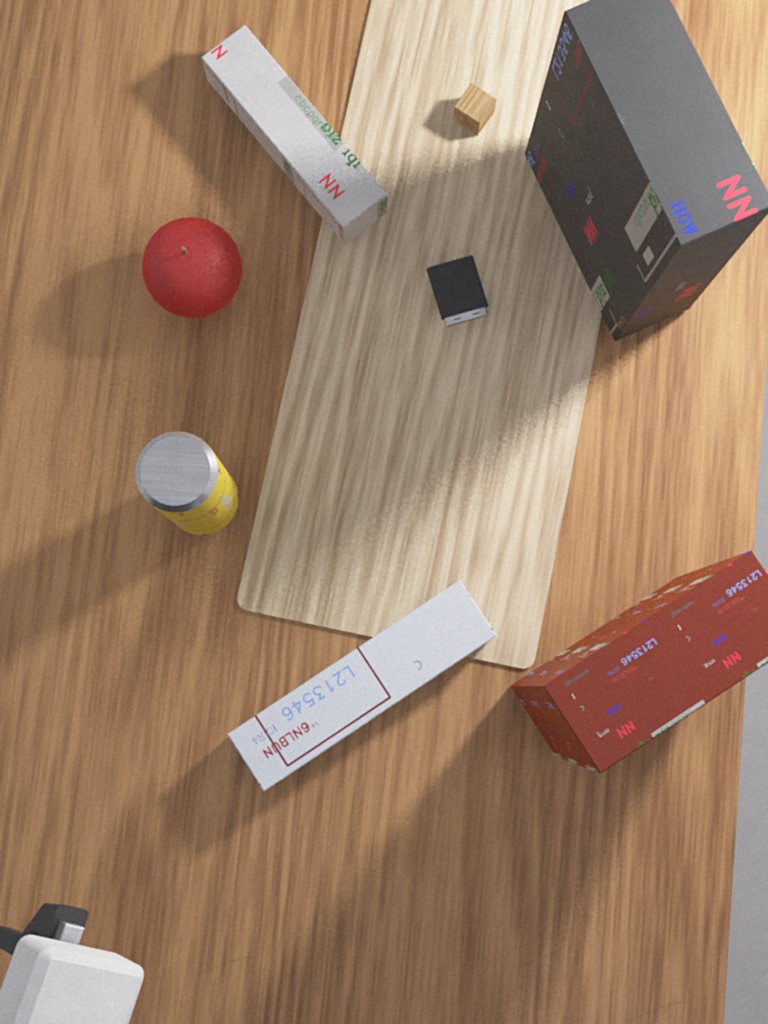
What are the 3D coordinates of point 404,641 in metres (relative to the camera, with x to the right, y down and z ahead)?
(0.014, 0.091, 0.914)

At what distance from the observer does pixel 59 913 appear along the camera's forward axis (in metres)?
0.558

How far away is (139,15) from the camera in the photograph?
3.328 feet

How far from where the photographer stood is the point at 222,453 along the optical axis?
96.9 centimetres

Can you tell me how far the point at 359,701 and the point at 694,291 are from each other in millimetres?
375

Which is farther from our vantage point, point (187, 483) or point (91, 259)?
point (91, 259)

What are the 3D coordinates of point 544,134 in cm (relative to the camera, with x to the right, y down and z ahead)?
(11.5, -27.0, 92.7)

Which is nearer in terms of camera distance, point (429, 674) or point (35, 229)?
point (429, 674)

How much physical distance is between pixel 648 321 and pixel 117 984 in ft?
2.027

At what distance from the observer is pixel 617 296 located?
92.4cm

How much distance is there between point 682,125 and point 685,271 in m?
0.101

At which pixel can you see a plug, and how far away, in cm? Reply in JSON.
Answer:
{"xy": [458, 291], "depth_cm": 97.4}

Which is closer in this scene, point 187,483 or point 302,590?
point 187,483

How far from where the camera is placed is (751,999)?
1.691m

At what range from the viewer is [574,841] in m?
0.933

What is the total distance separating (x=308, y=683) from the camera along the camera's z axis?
909mm

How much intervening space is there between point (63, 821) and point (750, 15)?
31.71 inches

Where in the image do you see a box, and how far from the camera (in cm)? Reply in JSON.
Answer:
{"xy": [641, 161], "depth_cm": 77.2}

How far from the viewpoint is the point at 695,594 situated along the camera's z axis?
0.762m
